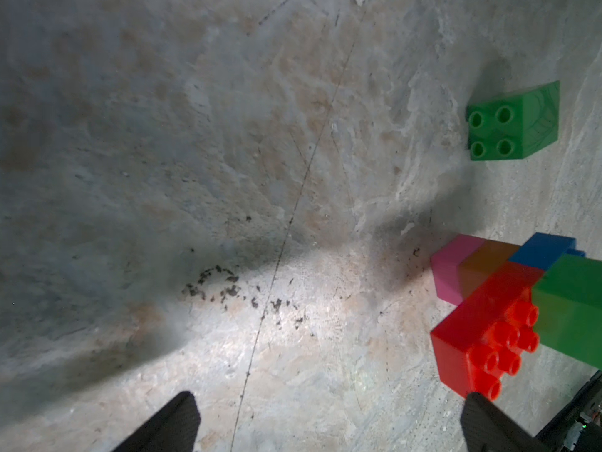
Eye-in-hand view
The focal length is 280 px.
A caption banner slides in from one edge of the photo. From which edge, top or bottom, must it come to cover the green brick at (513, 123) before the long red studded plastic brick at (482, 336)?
top

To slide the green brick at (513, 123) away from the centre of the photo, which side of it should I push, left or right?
left

